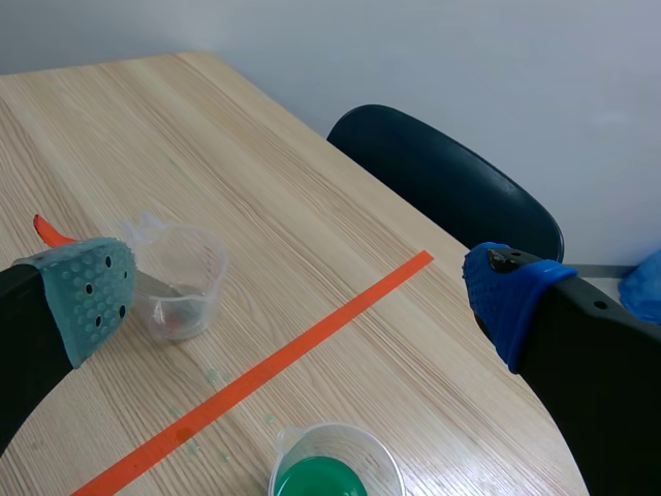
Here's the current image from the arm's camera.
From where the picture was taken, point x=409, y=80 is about 960 mm away.
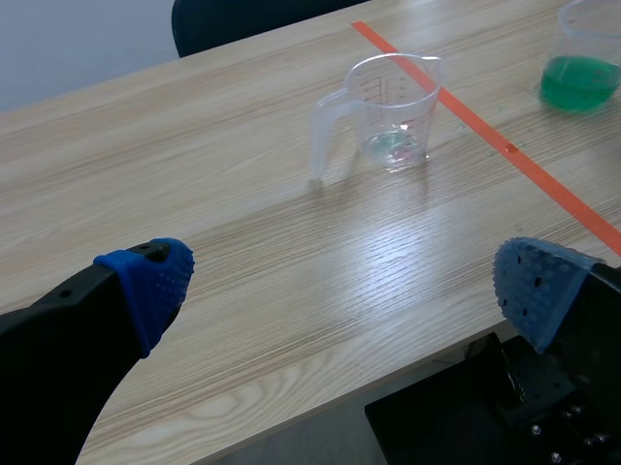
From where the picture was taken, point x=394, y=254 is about 341 mm away.
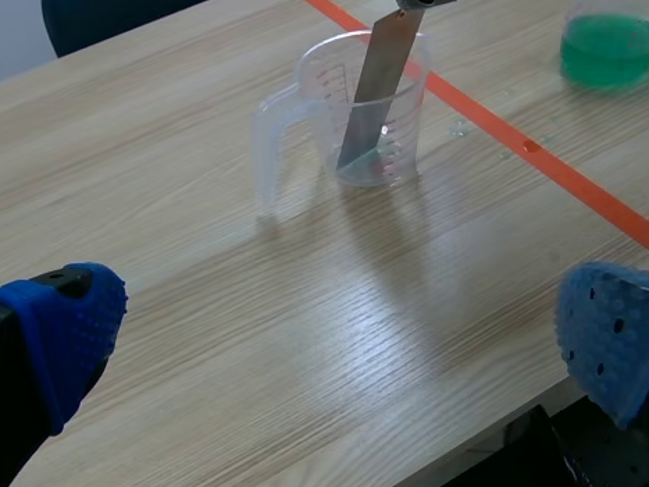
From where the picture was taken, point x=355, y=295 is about 357 mm away.
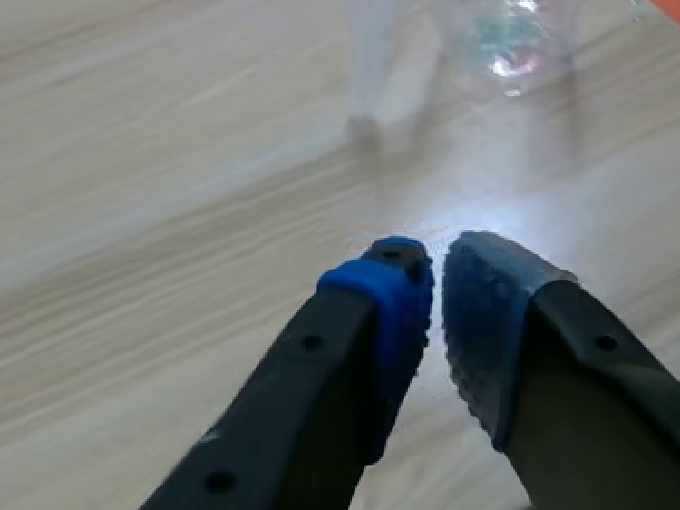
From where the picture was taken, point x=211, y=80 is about 419 mm away.
